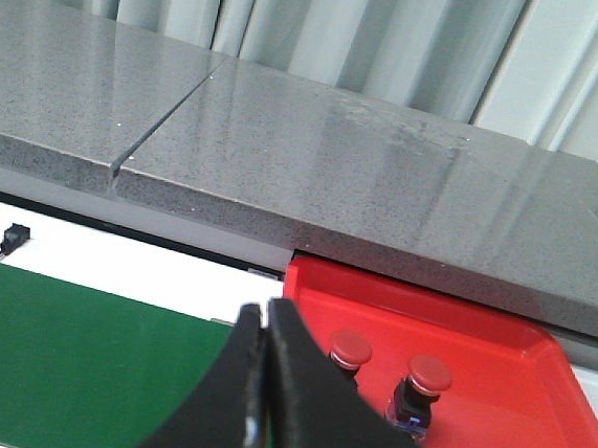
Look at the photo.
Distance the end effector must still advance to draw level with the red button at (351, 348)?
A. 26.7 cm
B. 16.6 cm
A.
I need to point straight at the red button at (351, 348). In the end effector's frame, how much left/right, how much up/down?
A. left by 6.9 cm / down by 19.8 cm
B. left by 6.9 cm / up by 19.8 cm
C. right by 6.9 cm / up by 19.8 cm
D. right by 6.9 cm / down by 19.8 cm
D.
